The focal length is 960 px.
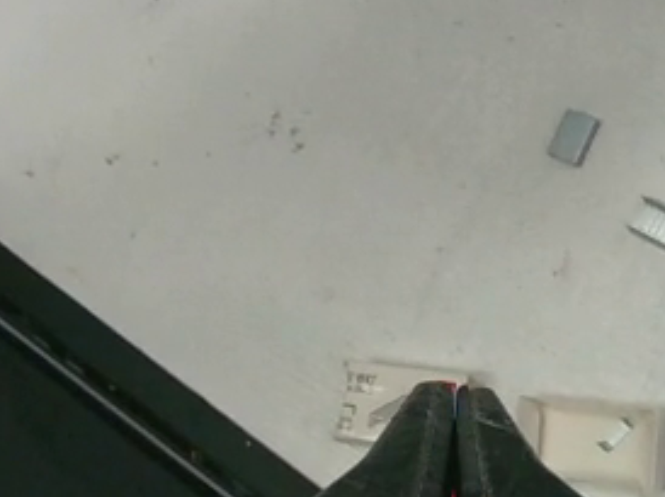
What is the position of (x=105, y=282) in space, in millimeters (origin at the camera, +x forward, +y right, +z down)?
(458, -103, 16)

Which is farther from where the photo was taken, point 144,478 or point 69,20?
point 69,20

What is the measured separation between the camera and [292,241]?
0.41 m

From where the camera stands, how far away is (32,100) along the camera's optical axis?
19.69 inches

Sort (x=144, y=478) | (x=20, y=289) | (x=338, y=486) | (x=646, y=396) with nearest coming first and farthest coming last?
(x=338, y=486) < (x=646, y=396) < (x=144, y=478) < (x=20, y=289)

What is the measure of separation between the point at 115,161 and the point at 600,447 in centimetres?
26.3

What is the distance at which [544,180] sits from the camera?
1.182ft

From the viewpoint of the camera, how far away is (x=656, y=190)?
33.9cm

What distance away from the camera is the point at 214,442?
0.42 meters

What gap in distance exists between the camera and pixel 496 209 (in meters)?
0.37

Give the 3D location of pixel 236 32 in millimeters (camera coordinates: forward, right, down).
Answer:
(445, -42, -97)

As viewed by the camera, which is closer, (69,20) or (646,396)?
(646,396)

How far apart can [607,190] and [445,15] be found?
4.08 inches

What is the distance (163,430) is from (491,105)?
20.1 cm

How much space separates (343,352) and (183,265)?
0.298ft

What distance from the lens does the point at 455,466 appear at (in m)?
0.11

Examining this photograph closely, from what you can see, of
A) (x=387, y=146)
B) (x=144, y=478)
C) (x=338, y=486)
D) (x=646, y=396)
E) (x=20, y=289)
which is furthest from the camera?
(x=20, y=289)

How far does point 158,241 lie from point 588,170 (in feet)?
0.65

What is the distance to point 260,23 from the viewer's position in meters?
0.44

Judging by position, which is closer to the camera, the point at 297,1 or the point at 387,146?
the point at 387,146

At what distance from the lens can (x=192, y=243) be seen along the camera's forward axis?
1.434 feet

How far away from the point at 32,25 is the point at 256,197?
0.556 feet

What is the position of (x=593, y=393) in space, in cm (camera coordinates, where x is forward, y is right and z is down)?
(33.7, 9.5, 5.3)
